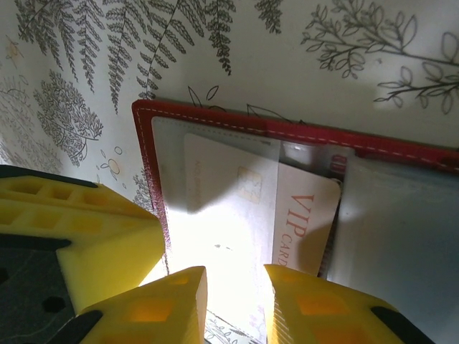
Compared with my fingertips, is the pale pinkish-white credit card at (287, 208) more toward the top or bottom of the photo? Top.
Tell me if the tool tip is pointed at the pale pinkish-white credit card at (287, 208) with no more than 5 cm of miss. Yes.
